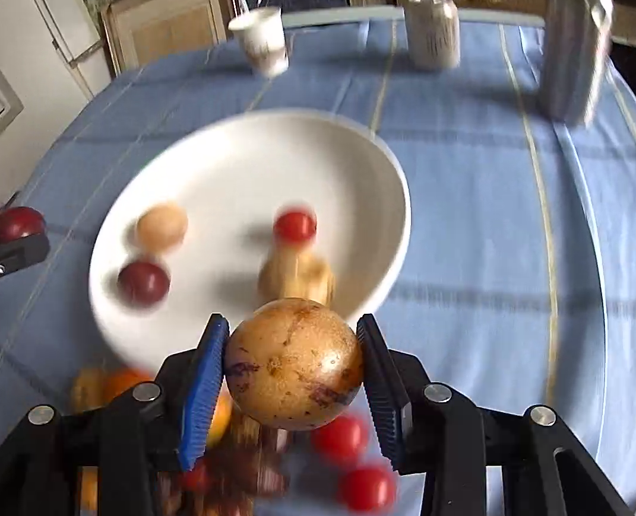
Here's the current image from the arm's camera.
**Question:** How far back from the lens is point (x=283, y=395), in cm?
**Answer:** Point (x=283, y=395) is at a depth of 9.6 centimetres.

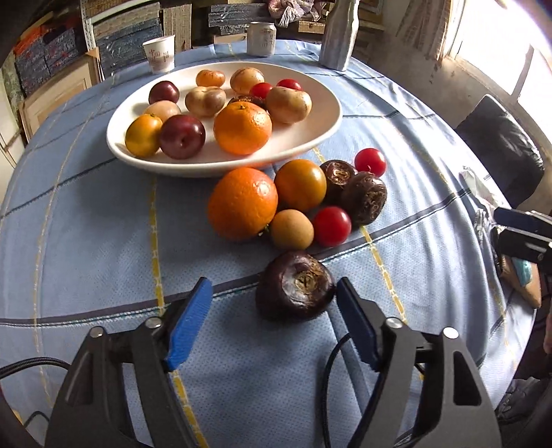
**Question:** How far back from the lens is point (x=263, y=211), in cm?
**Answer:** Point (x=263, y=211) is at a depth of 12.1 centimetres.

